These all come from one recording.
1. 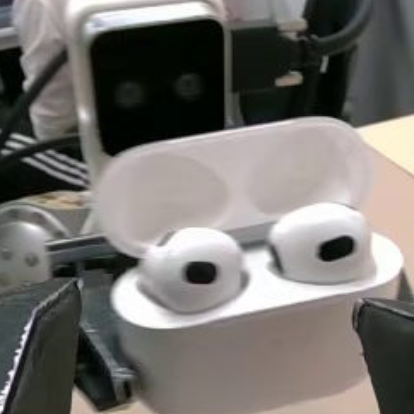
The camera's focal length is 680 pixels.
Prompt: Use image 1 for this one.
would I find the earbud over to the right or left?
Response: right

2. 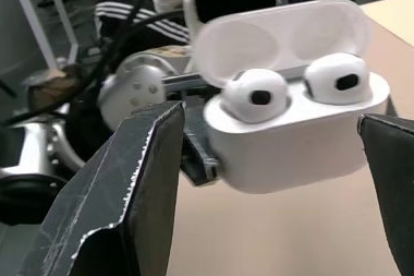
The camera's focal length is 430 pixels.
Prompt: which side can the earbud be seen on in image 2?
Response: right

